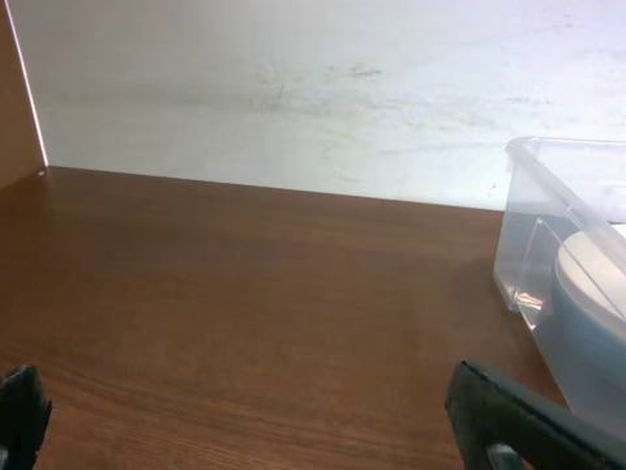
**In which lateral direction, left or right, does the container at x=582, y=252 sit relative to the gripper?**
right

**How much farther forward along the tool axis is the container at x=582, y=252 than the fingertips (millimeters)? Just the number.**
166

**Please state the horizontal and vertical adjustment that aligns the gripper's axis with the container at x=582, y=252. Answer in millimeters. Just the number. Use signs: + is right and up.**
(211, -55)

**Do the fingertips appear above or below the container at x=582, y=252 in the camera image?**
below

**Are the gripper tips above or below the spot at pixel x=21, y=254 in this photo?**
below

